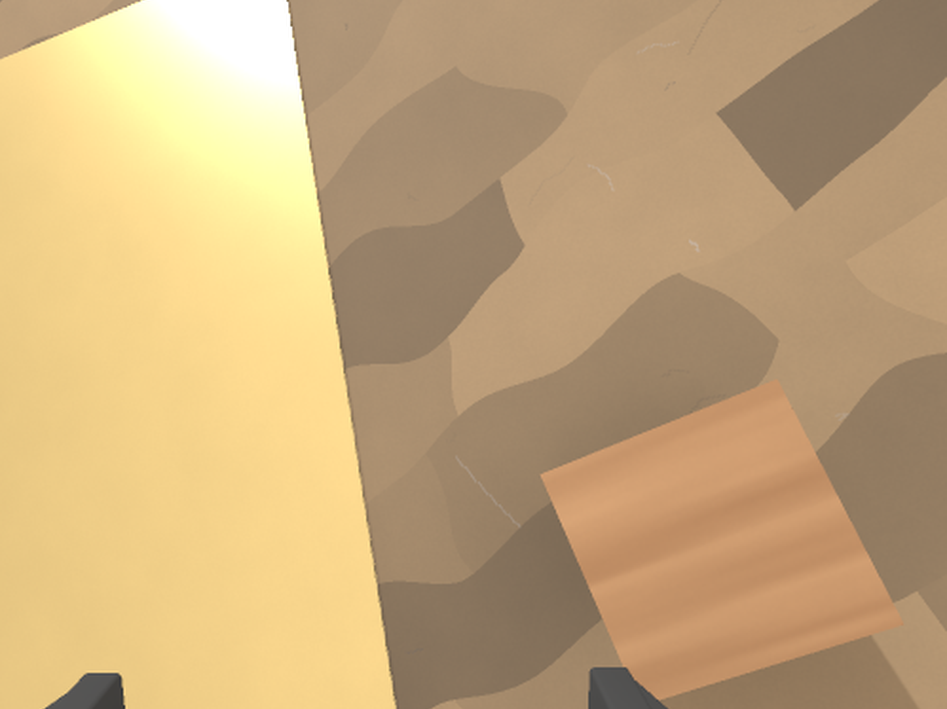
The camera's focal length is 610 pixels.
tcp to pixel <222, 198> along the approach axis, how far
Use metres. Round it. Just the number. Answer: 0.10
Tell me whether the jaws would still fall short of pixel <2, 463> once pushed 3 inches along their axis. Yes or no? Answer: Yes.
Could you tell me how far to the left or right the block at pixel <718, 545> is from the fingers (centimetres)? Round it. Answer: right by 6
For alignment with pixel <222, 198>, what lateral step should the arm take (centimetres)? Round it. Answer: left by 5
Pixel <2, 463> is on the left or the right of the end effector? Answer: left
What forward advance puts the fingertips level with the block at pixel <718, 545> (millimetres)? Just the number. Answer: 12
